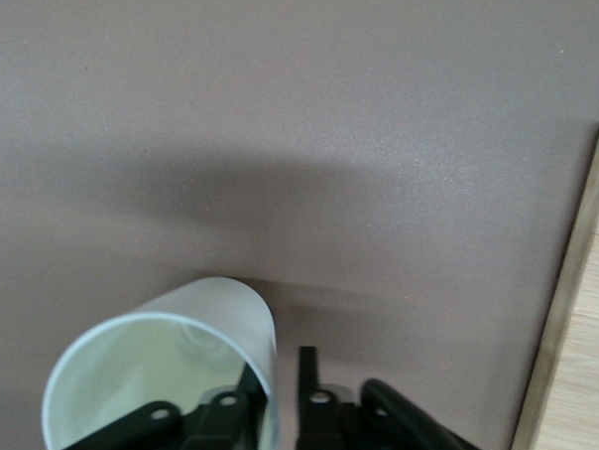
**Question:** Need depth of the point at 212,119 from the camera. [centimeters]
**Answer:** 18.7cm.

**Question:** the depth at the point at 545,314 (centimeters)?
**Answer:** 18.7cm.

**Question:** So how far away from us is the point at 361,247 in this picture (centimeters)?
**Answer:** 19.0cm.

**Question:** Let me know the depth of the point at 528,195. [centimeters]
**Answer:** 18.1cm.

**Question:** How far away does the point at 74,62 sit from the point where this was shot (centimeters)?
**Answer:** 18.8cm.

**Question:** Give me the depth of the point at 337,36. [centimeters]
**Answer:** 17.9cm.

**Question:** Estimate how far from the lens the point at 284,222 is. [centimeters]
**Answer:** 19.1cm.

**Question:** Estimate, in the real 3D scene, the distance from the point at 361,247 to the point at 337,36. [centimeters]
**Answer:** 10.1cm.

